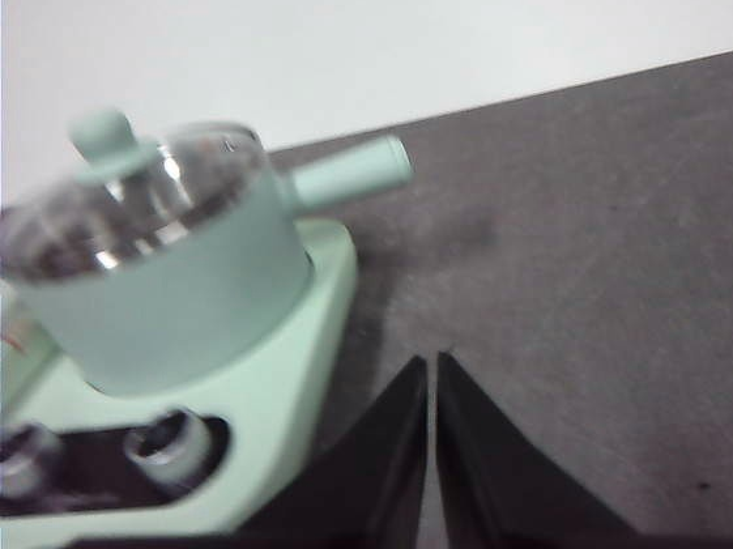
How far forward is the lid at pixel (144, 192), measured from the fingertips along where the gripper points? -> 20.4 centimetres.
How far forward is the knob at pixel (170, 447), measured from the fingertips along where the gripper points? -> 10.9 centimetres.
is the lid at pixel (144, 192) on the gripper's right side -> No.
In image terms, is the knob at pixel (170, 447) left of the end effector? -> Yes.
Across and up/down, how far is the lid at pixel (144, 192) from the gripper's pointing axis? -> Left by 15.5 centimetres, then down by 2.4 centimetres.
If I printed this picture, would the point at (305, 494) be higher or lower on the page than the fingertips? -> Lower.
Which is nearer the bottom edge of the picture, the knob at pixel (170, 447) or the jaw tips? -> The knob at pixel (170, 447).
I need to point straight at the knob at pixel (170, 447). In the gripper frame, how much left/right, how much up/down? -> Left by 11.7 centimetres, then down by 11.4 centimetres.
